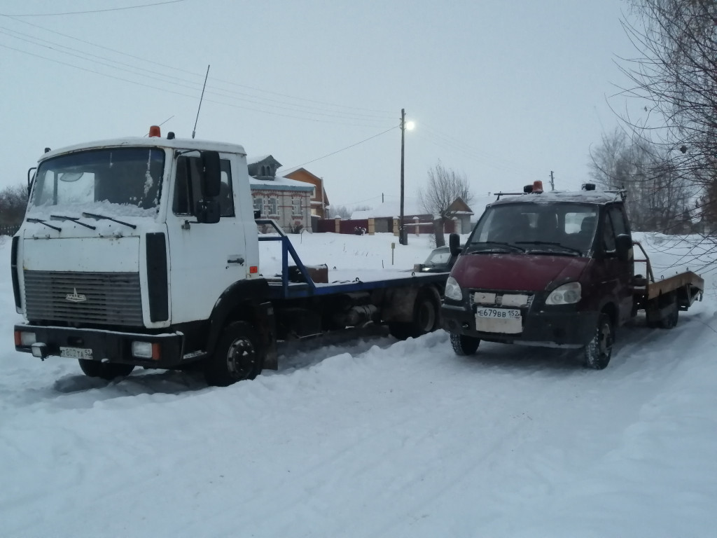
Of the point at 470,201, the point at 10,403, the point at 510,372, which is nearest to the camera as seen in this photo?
the point at 10,403

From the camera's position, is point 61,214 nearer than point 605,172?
Yes

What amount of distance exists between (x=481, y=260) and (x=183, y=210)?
11.9 feet

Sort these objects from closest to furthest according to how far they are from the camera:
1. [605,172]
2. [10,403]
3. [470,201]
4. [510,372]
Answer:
1. [10,403]
2. [510,372]
3. [605,172]
4. [470,201]

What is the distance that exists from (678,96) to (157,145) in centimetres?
604

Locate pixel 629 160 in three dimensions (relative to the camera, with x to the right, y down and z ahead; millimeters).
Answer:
(3777, -1510, 8492)

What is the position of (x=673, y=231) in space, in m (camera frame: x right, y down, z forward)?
(4.37, -0.52, 8.43)

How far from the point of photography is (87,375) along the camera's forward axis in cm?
743

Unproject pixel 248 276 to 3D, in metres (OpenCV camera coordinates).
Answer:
(-1.24, 0.08, 6.82)

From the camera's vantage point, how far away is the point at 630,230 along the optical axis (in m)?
8.54

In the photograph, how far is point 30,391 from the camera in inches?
259

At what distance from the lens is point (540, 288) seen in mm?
6871

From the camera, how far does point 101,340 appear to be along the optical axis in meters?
5.84

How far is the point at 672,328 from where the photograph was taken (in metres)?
10.0

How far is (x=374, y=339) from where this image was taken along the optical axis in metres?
9.99

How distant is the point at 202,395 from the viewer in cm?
576

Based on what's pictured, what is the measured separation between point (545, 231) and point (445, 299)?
1.52 m

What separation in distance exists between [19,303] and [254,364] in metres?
2.58

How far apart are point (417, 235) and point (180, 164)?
48.3 metres

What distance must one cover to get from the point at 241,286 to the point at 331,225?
4526 centimetres

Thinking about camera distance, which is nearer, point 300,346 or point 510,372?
point 510,372

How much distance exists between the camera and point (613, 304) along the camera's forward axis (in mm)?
7578

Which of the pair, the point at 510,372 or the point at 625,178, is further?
the point at 625,178
